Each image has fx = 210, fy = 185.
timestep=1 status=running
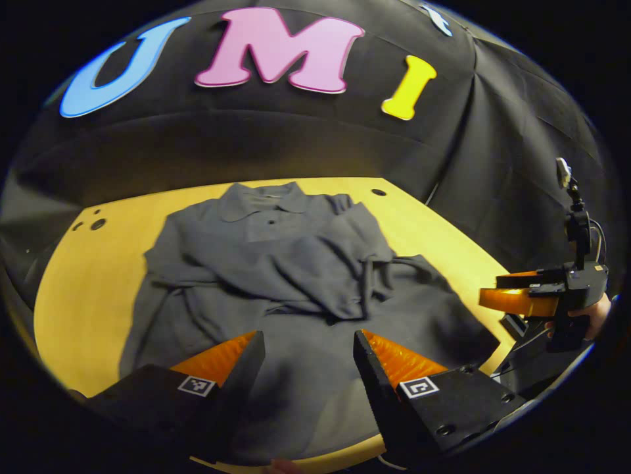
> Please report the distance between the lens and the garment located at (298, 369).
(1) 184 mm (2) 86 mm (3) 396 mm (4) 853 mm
1
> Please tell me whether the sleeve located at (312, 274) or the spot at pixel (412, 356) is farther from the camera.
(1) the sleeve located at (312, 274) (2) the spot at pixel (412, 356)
1
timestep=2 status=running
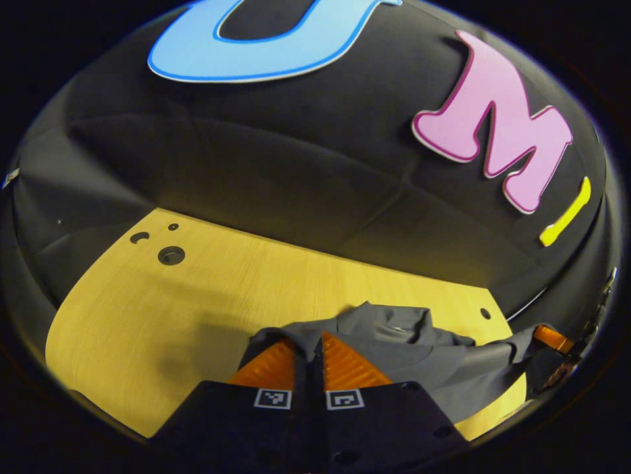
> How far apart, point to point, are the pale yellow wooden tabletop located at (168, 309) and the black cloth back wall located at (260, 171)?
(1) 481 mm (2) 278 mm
2
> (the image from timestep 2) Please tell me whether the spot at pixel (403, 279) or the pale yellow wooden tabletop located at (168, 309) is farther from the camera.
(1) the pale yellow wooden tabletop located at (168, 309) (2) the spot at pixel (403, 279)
2
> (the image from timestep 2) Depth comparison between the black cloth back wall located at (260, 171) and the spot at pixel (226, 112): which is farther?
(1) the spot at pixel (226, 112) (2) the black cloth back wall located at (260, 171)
2
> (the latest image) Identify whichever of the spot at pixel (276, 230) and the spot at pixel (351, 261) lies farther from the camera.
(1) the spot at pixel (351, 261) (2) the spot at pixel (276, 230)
1
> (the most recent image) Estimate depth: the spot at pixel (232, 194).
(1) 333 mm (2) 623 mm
1
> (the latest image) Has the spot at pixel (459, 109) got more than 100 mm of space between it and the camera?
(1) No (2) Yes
2
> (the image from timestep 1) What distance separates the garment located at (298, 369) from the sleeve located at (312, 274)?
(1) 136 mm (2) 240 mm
1
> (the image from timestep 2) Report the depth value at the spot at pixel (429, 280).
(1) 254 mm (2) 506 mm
2
